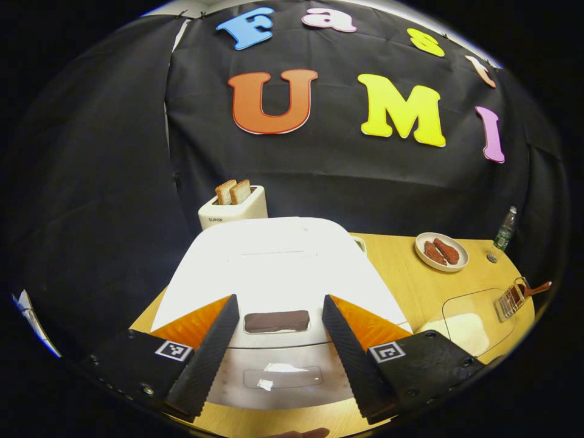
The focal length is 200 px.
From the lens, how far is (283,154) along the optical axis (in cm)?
66.2

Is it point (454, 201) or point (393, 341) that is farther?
point (454, 201)

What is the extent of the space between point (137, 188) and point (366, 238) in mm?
863

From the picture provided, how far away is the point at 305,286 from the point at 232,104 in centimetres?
73.0

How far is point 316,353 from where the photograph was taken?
0.381 feet

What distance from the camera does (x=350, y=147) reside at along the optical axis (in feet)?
2.06

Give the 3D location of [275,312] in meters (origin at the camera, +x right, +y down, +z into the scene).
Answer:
(-0.015, 0.099, 0.162)

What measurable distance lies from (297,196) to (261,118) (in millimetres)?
357

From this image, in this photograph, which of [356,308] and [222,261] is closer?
[356,308]

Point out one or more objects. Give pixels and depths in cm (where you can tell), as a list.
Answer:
- counter (405,286): 40.3 cm
- clear rice dish (475,322)
- cooker (278,261)
- holder (511,299)
- dark button (276,321): 15.0 cm

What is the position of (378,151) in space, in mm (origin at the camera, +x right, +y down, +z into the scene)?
(314, -282, 620)

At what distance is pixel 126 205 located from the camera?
516mm

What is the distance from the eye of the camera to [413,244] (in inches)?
22.76

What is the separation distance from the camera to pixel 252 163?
0.68 m

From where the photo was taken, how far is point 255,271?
0.22 m

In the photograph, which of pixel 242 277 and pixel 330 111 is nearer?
pixel 242 277

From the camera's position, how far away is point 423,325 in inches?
9.90

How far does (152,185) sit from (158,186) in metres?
0.03
